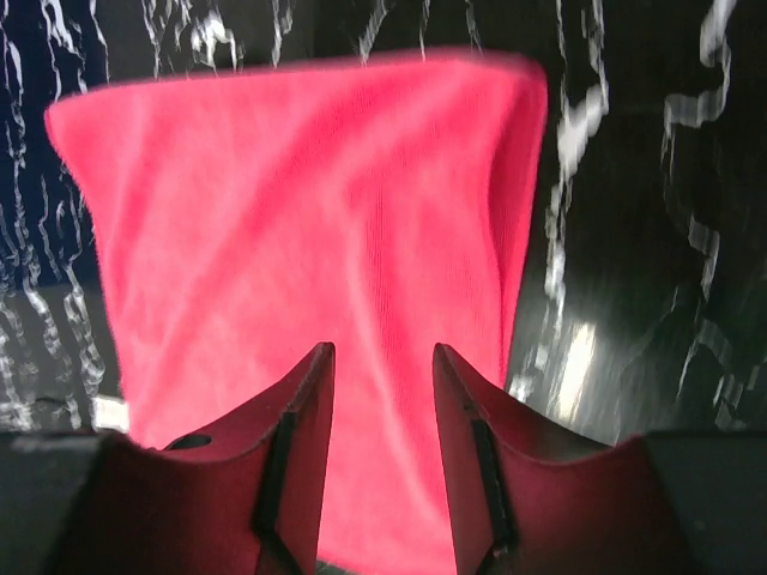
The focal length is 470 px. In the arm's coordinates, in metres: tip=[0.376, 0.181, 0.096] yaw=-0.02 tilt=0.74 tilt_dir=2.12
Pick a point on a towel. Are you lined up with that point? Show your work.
Towel: at (283, 210)
Spot straight below the gripper: (460, 293)
Error right in the picture ≈ -0.098 m
Error up in the picture ≈ 0.035 m
Picture right, in the arm's axes = (cos(yaw), sin(yaw)) = (cos(-0.02), sin(-0.02)) = (1.000, -0.020)
Picture up, in the arm's axes = (-sin(yaw), cos(yaw)) = (0.020, 1.000)
Move = error right · picture right + error up · picture up = -0.098 · (1.000, -0.020) + 0.035 · (0.020, 1.000) = (-0.097, 0.037) m
New position = tip + move = (0.376, 0.181) + (-0.097, 0.037) = (0.279, 0.218) m
Length of the move = √((-0.097)² + 0.037²) = 0.104 m
Lined up (within 0.02 m)? 0.104 ≥ 0.02, so no
